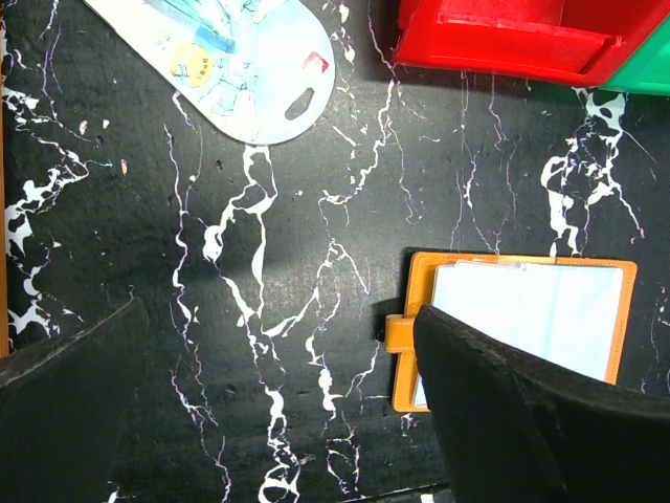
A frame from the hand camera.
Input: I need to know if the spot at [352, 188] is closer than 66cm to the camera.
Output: Yes
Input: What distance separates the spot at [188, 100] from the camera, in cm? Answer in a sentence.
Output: The camera is 23.7cm from the spot at [188, 100].
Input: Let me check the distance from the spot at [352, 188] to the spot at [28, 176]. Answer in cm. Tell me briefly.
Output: Around 17.8cm, point to point.
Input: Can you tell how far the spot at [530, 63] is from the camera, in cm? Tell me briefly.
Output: Approximately 24.8cm.
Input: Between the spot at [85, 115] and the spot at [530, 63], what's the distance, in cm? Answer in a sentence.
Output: My estimate is 23.5cm.
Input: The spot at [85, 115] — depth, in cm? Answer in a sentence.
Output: The camera is 22.5cm from the spot at [85, 115].
